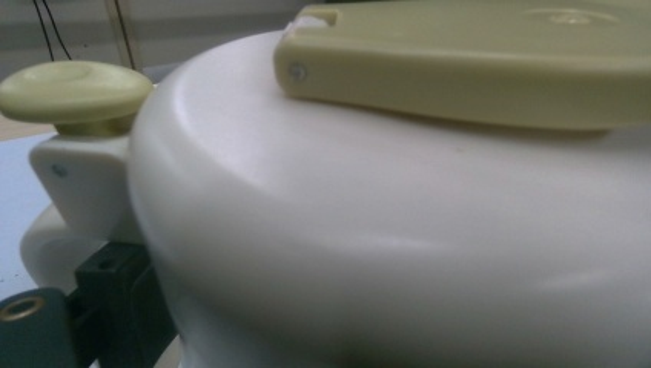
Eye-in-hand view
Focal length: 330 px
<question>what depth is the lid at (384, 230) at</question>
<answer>Roughly 0.045 m.</answer>
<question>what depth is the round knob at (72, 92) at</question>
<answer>Roughly 0.067 m.</answer>
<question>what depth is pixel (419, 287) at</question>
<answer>Roughly 0.042 m.</answer>
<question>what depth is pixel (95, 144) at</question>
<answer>Roughly 0.068 m.</answer>
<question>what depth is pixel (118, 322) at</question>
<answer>Roughly 0.065 m.</answer>
